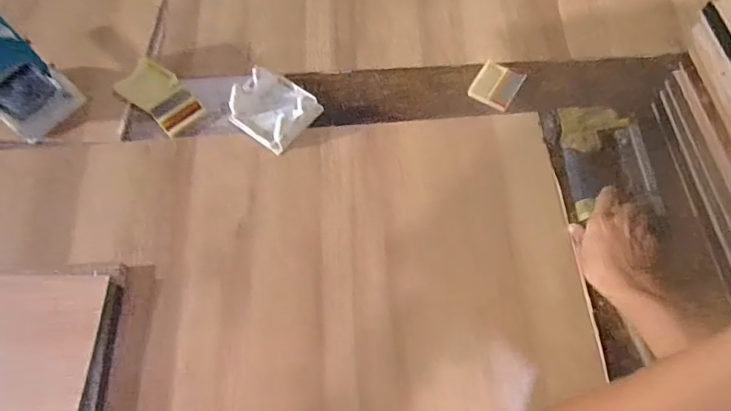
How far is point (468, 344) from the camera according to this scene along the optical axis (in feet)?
1.87

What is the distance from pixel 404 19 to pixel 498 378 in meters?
0.58

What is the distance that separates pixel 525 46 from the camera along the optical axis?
2.401 feet

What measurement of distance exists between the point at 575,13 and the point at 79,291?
0.86m

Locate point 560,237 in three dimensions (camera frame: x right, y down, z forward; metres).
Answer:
(0.265, 0.044, 0.615)

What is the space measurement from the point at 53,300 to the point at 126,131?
0.866 ft

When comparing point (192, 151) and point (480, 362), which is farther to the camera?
point (192, 151)

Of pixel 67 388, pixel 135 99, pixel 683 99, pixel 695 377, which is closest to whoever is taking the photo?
pixel 695 377

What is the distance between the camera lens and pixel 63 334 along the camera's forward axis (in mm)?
519

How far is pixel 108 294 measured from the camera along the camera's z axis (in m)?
0.56

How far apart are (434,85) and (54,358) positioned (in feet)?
2.02

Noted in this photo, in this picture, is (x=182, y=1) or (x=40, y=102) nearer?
(x=40, y=102)

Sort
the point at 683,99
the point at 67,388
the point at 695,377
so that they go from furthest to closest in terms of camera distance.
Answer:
the point at 683,99 → the point at 67,388 → the point at 695,377

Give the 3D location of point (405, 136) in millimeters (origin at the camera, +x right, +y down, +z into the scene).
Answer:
(59, -103, 675)

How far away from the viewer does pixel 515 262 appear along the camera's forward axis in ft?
1.98

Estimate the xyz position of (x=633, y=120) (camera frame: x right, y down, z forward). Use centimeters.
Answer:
(38.0, -12.1, 64.2)

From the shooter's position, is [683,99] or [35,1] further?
[35,1]

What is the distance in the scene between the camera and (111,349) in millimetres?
540

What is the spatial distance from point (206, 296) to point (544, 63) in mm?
603

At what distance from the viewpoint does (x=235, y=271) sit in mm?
606

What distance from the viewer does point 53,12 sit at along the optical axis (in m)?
0.71

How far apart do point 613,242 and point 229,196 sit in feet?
1.64

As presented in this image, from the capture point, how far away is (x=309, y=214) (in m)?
0.64
